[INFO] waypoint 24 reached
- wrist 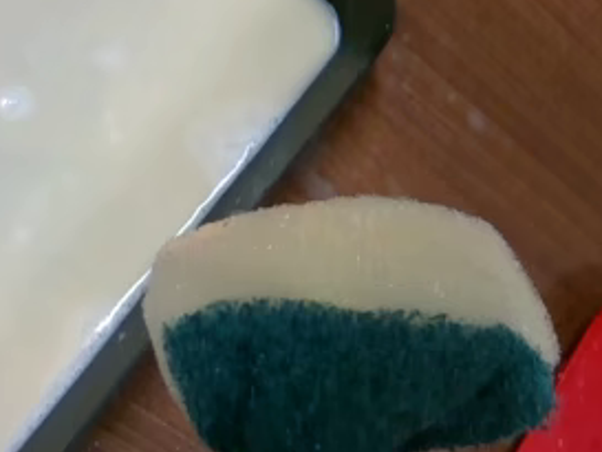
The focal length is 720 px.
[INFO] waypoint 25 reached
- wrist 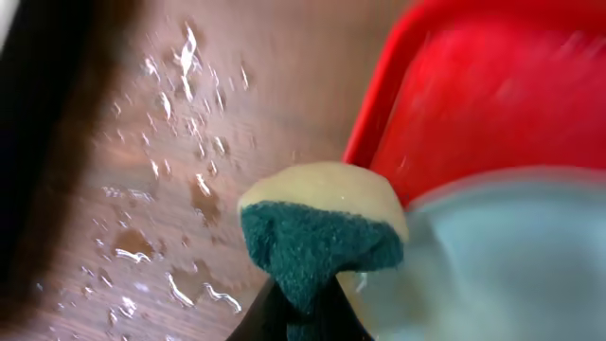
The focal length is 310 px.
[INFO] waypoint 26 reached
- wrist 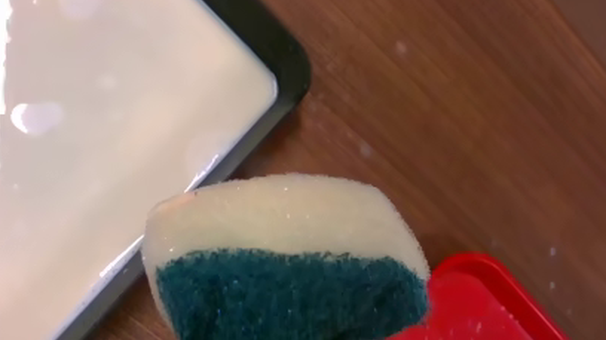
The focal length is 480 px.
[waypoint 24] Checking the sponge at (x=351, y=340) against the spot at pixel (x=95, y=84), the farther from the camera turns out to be the spot at pixel (x=95, y=84).
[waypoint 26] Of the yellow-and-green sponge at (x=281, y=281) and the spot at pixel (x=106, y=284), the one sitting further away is the spot at pixel (x=106, y=284).
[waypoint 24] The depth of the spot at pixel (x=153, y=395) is 27.3cm.
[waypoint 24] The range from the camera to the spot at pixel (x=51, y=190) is 26.1cm.
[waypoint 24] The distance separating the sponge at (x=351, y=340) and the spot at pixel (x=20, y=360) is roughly 20.8cm.
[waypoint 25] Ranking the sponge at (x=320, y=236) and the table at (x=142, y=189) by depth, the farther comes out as the table.
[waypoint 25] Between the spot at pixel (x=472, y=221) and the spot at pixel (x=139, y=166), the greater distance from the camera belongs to the spot at pixel (x=139, y=166).
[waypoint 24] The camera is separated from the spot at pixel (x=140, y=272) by 26.9cm.
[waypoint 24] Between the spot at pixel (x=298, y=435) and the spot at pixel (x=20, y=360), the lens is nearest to the spot at pixel (x=298, y=435).
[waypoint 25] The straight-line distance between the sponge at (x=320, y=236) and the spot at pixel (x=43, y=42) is 16.8cm.
